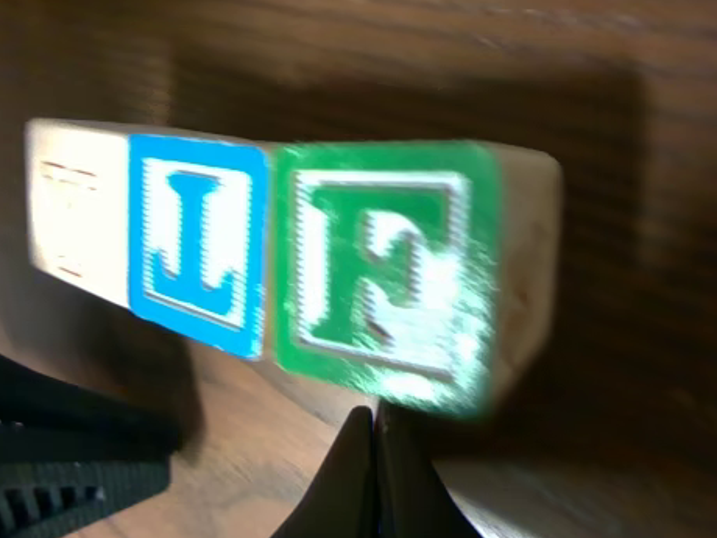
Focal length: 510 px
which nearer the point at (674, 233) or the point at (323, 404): the point at (674, 233)
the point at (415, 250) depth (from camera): 2.1 inches
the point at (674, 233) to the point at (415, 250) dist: 1.6 inches
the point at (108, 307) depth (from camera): 5.6 inches
